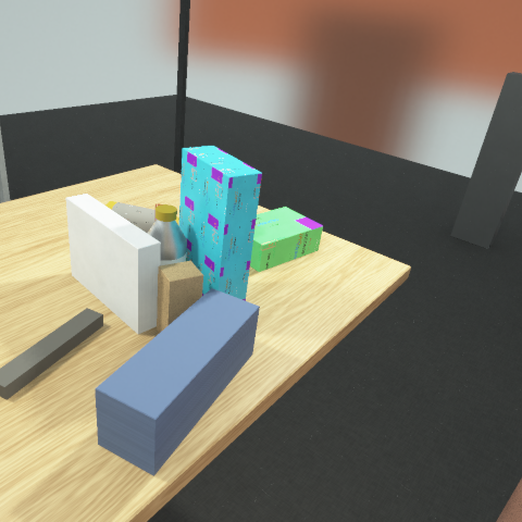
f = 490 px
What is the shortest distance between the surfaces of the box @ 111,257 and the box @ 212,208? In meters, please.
approx. 0.067m
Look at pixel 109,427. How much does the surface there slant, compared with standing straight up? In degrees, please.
approx. 0°
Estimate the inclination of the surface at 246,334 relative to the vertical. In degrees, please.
approx. 0°
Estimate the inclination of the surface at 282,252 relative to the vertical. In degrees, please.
approx. 0°
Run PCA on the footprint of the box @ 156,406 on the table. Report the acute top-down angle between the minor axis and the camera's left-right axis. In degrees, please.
approx. 22°
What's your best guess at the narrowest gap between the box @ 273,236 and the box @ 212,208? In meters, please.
approx. 0.109m
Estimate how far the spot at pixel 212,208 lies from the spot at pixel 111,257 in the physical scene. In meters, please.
approx. 0.162m
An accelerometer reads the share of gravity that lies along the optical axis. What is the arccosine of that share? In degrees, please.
approx. 61°
